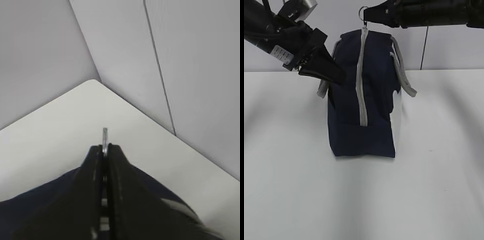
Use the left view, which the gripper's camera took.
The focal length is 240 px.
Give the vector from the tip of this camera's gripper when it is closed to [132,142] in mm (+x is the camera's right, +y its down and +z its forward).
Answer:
(34, 26, 397)

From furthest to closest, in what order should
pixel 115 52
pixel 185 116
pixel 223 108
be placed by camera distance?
pixel 115 52
pixel 185 116
pixel 223 108

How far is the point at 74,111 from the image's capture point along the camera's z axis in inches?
27.60

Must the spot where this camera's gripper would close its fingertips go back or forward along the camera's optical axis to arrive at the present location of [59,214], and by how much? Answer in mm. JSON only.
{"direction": "back", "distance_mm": 56}

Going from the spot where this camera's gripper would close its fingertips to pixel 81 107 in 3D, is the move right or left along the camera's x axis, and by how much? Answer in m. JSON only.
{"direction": "left", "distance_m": 0.105}

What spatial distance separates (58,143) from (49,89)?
25.3 centimetres

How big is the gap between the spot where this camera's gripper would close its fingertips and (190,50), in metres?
0.245

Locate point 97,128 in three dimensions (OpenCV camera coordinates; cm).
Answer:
(-5.4, 2.1, 59.7)

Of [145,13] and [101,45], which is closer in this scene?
[145,13]

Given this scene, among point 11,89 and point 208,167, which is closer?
point 208,167

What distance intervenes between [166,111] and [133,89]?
0.130 metres

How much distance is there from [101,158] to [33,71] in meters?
0.701

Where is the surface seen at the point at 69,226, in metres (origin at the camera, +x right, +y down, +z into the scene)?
(-0.012, 0.026, 0.061)

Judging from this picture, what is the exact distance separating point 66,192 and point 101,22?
52.9 cm

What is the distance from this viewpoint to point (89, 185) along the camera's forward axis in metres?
0.082

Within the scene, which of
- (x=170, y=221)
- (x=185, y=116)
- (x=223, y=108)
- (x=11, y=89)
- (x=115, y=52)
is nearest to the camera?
(x=170, y=221)

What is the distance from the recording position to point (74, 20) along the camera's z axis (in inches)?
28.58

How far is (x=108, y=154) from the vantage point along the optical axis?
10.5 cm

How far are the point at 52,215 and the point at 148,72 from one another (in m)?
0.417

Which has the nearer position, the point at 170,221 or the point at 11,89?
the point at 170,221

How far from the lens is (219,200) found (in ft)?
1.189

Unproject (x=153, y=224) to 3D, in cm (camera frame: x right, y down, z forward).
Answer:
(0.8, 2.6, 6.2)

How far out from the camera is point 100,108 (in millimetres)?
665

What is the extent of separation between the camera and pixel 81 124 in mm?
635

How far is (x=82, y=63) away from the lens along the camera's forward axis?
80.3 cm

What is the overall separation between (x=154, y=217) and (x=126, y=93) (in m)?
0.590

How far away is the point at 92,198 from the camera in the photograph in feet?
0.247
